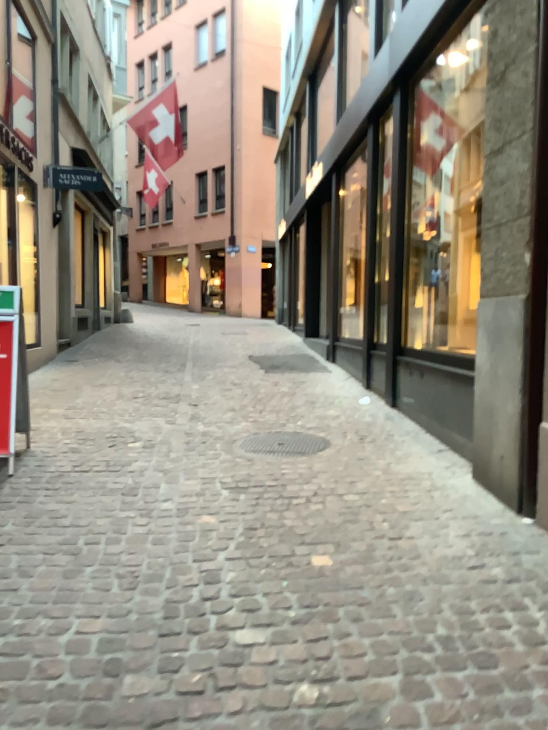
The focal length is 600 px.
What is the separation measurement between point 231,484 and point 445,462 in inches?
58.3

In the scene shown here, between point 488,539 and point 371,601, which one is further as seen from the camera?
point 488,539

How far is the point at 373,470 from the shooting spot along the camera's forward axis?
3.87 meters

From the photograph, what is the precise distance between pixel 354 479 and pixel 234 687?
1.98 metres

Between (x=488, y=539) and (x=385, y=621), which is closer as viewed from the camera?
(x=385, y=621)

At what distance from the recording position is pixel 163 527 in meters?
3.00

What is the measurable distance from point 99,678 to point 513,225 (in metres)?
2.90

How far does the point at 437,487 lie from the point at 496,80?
229 centimetres

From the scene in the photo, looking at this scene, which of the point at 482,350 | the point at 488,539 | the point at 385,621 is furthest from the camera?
the point at 482,350

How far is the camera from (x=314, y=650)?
79.7 inches

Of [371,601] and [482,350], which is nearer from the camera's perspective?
[371,601]

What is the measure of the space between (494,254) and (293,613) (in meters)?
2.24

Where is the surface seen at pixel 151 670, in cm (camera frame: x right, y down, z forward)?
(-40, 102, 195)

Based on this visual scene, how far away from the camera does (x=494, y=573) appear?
2508 millimetres

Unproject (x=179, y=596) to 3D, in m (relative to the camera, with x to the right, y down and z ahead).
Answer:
(-0.37, 0.95, 2.38)

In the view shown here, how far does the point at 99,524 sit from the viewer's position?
302 centimetres

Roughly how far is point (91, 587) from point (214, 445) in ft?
6.82

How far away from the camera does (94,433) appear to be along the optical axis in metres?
4.66

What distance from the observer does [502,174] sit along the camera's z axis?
327 centimetres

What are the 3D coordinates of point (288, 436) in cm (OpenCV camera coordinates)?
(12, 62, 468)

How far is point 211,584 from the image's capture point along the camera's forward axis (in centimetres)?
246

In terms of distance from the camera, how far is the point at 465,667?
191cm

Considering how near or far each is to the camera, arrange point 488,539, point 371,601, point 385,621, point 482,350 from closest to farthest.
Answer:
point 385,621 < point 371,601 < point 488,539 < point 482,350
